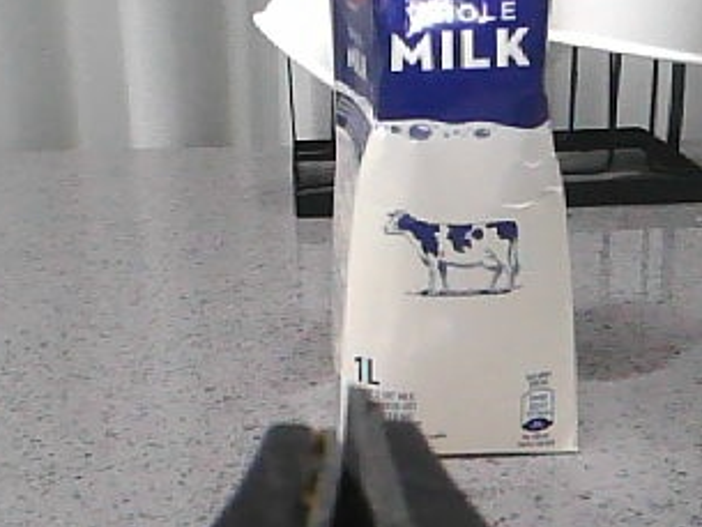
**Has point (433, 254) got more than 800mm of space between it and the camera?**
no

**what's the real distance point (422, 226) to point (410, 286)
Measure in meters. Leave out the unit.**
0.02

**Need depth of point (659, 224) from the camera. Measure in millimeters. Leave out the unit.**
585

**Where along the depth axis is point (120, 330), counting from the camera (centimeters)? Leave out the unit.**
47

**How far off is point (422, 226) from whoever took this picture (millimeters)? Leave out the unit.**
317

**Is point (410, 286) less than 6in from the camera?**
no

